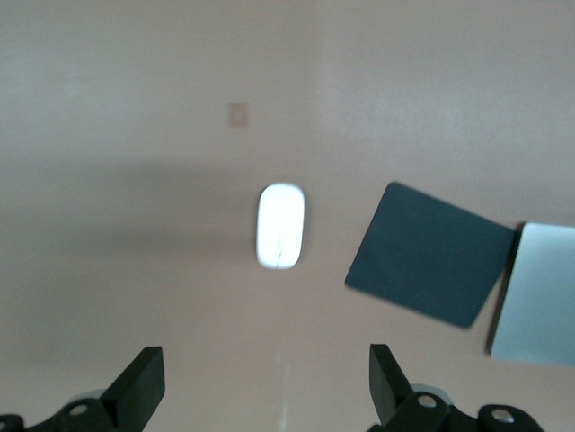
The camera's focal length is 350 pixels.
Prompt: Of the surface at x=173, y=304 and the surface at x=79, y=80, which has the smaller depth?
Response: The surface at x=79, y=80

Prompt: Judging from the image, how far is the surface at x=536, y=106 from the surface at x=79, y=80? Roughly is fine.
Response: 0.58 meters

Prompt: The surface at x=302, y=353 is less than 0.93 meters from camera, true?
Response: Yep

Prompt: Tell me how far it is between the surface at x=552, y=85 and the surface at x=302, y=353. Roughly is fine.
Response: 0.49 meters

